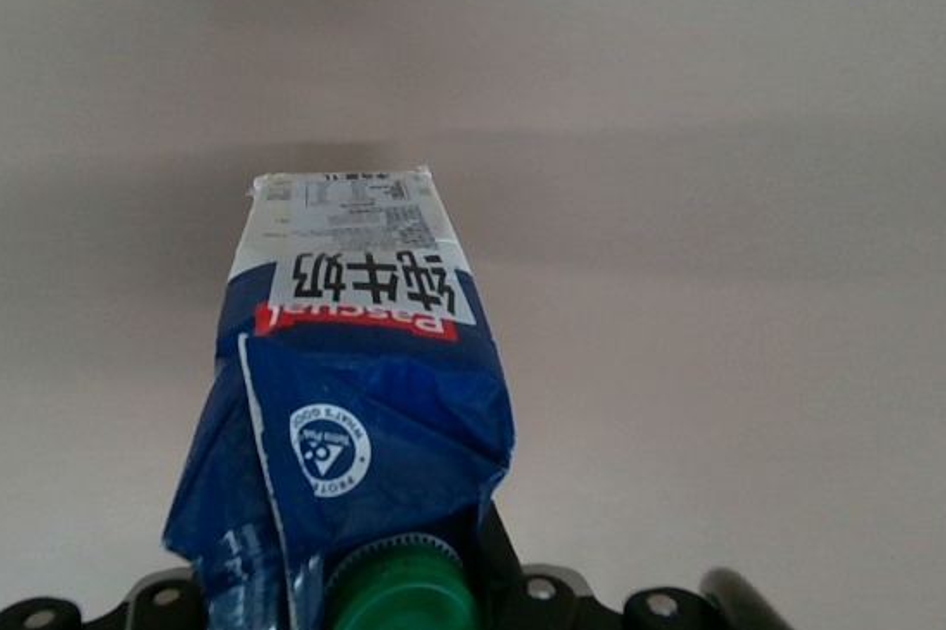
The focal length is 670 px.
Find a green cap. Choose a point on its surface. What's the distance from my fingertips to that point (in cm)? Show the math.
Where the fingertips would meet: at (367, 529), depth ≈ 16.4 cm
Green cap: at (403, 629), depth ≈ 11.4 cm
Ahead = object depth − fingertip depth = 11.4 − 16.4 = -5.0 cm
Right of the fingertips ≈ 0.9 cm
Down from the fingertips ≈ -0.1 cm
Total distance = √(ahead² + right² + down²) = √((-5.0)² + 0.9² + (-0.1)²) = 5.1 cm
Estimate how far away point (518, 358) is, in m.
0.429
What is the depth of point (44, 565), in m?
0.573
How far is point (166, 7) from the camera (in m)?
0.338
